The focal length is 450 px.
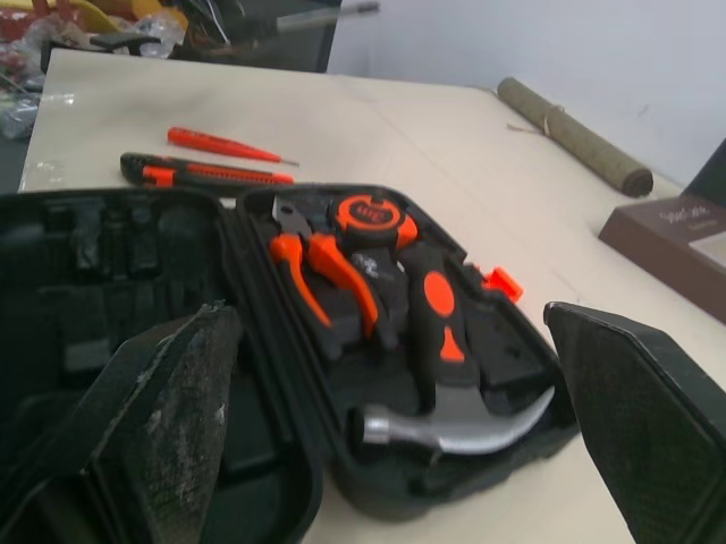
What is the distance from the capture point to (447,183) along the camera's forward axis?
18.86 inches

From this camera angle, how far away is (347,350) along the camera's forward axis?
23.6 centimetres

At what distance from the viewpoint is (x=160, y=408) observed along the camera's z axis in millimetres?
60

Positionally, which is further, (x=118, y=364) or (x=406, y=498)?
(x=406, y=498)

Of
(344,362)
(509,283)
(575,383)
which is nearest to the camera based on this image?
(575,383)

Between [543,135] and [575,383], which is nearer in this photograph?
[575,383]

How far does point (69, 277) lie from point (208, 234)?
0.080m

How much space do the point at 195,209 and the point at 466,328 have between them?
193mm

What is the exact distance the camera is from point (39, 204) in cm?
26.3

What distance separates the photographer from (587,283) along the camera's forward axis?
0.375 metres

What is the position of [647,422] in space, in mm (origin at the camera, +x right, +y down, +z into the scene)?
(43, 23, 66)

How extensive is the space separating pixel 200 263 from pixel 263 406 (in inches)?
4.20

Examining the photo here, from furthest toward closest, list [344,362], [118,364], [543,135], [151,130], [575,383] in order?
[543,135] → [151,130] → [344,362] → [575,383] → [118,364]

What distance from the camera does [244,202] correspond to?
1.030 feet

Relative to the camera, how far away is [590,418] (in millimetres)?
82

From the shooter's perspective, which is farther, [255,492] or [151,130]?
[151,130]

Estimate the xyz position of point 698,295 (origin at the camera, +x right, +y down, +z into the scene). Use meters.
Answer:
(0.291, 0.020, 0.381)

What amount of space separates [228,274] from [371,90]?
0.549 meters

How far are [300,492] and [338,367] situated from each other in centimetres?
6.6

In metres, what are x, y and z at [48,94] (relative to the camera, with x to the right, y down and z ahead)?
(-0.330, -0.186, 0.463)

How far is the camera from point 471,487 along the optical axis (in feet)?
0.602

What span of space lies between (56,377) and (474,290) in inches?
8.96

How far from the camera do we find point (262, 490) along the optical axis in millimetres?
176
